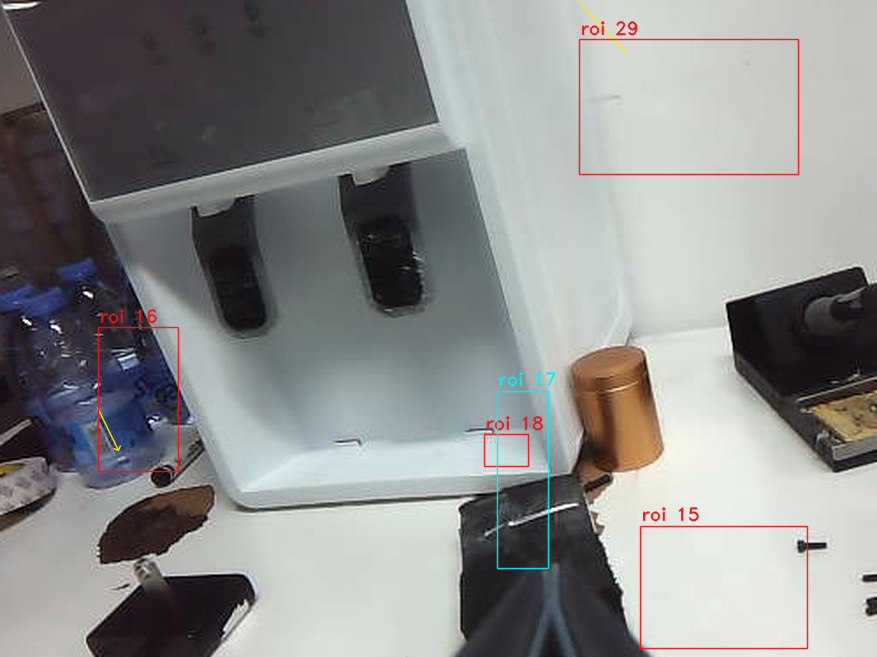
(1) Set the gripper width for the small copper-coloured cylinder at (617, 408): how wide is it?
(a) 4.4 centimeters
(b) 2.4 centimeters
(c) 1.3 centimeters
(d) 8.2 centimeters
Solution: a
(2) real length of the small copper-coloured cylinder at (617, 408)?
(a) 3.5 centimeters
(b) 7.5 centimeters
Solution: b
